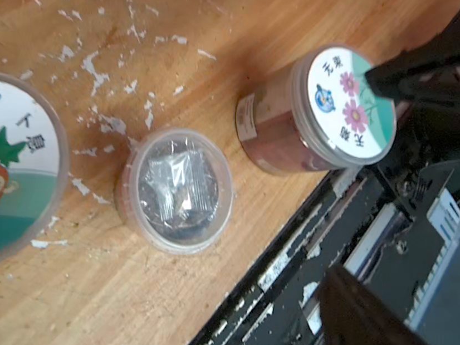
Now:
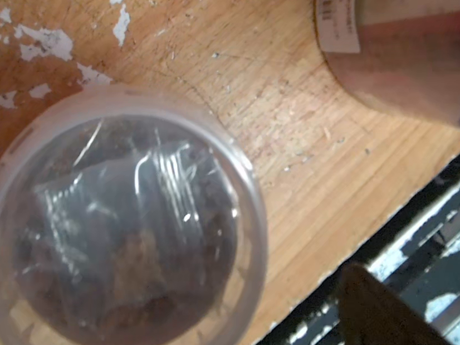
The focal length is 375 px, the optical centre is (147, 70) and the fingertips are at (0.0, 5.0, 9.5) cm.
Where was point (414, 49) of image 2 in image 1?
[276, 130]
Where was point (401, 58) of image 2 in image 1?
[272, 135]
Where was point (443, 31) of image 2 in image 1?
[283, 120]
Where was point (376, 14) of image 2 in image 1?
[261, 118]
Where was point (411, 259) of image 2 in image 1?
[293, 259]
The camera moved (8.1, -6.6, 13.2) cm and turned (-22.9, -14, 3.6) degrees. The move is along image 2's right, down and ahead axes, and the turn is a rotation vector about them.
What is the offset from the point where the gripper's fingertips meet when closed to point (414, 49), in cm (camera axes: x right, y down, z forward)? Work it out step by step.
In image 1: (276, 130)
Lens distortion: small, but non-square pixels can throw off triangulation
Depth ≈ 11.0 cm
Right of the camera = (x − centre x) × depth ÷ focal length = (414 − 147) × 11.0 ÷ 375 = 7.8 cm
Down from the camera = (y − centre y) × depth ÷ focal length = (49 − 70) × 11.0 ÷ 375 = -0.6 cm
Offset = (right, down, depth) − fingertips = (7.8, -0.6, 11.0) − (0.0, 5.0, 9.5) = (7.8, -5.6, 1.5) cm
Would closing now pinch that exact spot? no
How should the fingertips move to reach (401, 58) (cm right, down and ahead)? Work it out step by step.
In image 1: (272, 135)
Lens distortion: small, but non-square pixels can throw off triangulation
Depth ≈ 11.6 cm
Right of the camera = (x − centre x) × depth ÷ focal length = (401 − 147) × 11.6 ÷ 375 = 7.9 cm
Down from the camera = (y − centre y) × depth ÷ focal length = (58 − 70) × 11.6 ÷ 375 = -0.4 cm
Offset = (right, down, depth) − fingertips = (7.9, -0.4, 11.6) − (0.0, 5.0, 9.5) = (7.9, -5.4, 2.1) cm
Would closing now pinch that exact spot? no
